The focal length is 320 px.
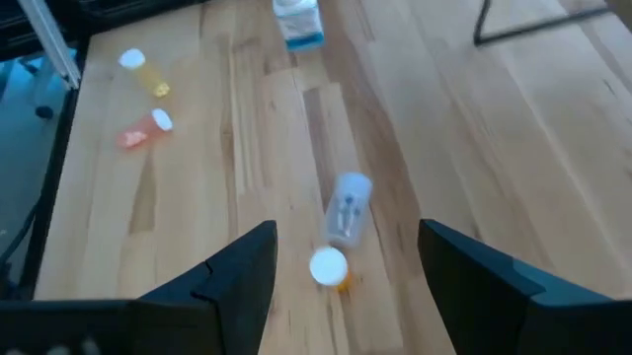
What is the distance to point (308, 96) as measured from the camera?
0.372 m

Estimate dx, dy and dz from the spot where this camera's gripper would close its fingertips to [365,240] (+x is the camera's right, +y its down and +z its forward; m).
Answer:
(0.030, 0.038, 0.183)

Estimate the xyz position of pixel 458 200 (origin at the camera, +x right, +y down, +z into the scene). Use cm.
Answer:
(12.5, 2.1, 29.2)

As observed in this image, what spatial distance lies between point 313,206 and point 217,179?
0.113 meters

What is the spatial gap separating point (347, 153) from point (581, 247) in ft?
0.711

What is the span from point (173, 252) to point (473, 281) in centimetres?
31.1

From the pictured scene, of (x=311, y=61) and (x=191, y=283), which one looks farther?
(x=311, y=61)

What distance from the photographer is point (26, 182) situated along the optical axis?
0.397 metres

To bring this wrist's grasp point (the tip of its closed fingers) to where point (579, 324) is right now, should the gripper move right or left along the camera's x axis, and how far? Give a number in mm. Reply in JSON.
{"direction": "right", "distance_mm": 29}

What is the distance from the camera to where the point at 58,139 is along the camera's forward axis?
0.417 m

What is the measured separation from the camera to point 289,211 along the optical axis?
12.45 inches

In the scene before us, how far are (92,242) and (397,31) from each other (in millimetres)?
426

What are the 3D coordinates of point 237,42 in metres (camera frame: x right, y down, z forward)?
(-0.115, -0.184, 0.432)

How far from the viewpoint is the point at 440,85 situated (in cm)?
34.7

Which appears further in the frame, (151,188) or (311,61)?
(311,61)

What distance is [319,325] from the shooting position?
0.269m

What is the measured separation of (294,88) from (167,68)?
194 mm

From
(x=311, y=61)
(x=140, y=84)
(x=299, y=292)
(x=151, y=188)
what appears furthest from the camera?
(x=140, y=84)

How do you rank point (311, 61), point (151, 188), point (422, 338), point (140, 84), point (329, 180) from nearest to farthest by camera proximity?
point (422, 338)
point (329, 180)
point (151, 188)
point (311, 61)
point (140, 84)

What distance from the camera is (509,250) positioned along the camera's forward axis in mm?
268

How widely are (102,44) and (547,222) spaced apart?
0.622 meters

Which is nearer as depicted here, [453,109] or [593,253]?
[593,253]

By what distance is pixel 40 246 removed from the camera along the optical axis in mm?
351

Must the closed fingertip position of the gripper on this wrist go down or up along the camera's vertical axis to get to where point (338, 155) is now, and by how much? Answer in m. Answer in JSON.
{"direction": "up", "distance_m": 0.042}

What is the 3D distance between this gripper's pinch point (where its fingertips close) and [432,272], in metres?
0.028

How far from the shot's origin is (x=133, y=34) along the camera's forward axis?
483 millimetres

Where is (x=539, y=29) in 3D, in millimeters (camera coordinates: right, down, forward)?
(244, -168, 355)
